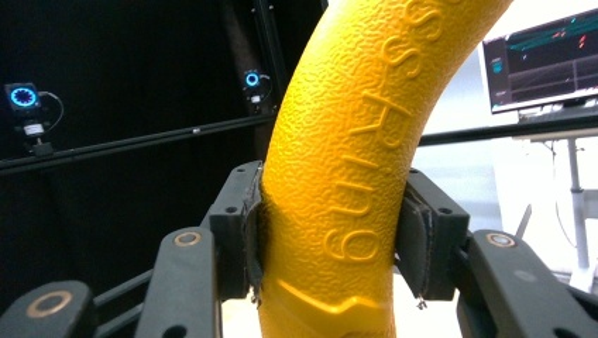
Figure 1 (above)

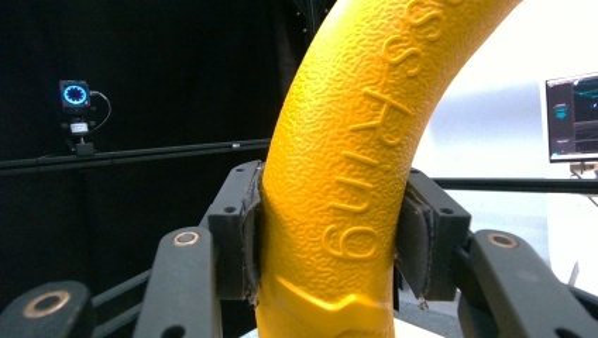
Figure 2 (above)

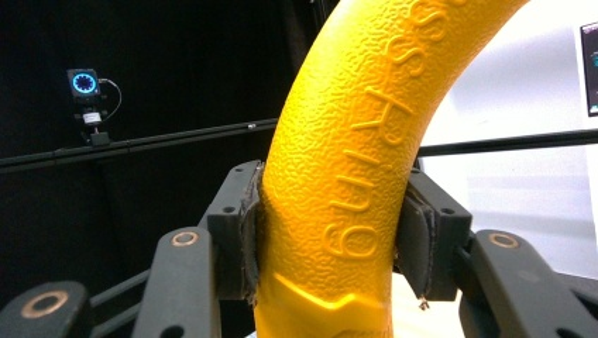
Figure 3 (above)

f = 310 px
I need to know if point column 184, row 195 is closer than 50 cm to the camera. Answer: nope
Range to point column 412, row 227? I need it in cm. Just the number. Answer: 8.1
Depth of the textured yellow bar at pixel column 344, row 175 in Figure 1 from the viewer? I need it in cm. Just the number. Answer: 7.3
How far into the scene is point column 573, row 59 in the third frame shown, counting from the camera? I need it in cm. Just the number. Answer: 122.6
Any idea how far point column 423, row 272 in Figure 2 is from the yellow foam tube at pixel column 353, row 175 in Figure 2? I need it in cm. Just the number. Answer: 3.0
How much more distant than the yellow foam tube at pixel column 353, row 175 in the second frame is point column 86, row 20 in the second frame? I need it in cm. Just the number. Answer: 91.7
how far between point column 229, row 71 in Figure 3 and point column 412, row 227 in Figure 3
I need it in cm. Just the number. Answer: 127.6
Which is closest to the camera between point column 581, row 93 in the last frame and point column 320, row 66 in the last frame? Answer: point column 320, row 66 in the last frame
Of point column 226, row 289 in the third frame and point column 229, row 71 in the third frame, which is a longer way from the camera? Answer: point column 229, row 71 in the third frame
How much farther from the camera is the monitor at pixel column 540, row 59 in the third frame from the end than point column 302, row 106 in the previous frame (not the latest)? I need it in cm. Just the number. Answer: 120.3
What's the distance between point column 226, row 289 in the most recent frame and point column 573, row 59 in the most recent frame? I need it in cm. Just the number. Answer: 167.4
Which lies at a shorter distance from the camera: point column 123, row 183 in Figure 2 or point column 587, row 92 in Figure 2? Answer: point column 123, row 183 in Figure 2
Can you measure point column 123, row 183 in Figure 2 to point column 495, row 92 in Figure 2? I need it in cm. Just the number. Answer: 163.6
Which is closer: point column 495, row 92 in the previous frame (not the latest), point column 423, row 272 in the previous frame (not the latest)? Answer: point column 423, row 272 in the previous frame (not the latest)
